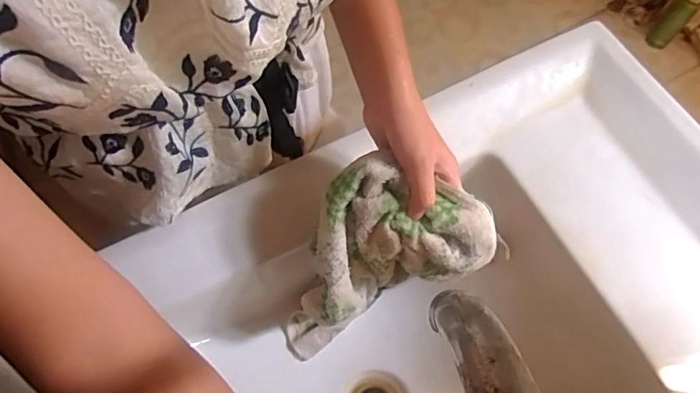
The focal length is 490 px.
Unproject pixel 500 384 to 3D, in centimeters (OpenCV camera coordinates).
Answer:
(4.6, 5.7, 14.9)

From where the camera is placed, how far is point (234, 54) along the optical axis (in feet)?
0.916

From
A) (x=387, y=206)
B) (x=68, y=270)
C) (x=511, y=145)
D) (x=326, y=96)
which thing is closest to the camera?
(x=68, y=270)

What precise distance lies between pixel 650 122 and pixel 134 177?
1.642 ft

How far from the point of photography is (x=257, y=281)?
566mm

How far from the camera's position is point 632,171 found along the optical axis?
19.06 inches

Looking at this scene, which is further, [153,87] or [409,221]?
[409,221]

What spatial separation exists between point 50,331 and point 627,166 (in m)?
0.498

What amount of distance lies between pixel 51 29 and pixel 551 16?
1.588 meters

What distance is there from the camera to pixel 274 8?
27.7 centimetres

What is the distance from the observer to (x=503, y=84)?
1.664 feet

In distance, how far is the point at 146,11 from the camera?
248mm

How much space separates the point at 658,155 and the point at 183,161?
452 mm

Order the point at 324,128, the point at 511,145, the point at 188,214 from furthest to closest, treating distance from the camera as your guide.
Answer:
1. the point at 324,128
2. the point at 511,145
3. the point at 188,214

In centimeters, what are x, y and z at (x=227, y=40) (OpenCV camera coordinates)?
(-6.6, -8.5, 26.6)

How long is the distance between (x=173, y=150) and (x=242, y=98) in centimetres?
7.6

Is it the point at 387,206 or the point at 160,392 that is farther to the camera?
the point at 387,206

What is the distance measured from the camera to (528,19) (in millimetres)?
1525

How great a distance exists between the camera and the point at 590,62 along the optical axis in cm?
51.9

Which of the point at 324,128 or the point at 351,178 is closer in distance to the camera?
the point at 351,178

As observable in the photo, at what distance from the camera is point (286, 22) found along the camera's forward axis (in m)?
0.294

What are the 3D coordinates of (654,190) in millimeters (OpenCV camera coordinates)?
(296, -6, 477)

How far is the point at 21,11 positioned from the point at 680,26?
166.6 centimetres
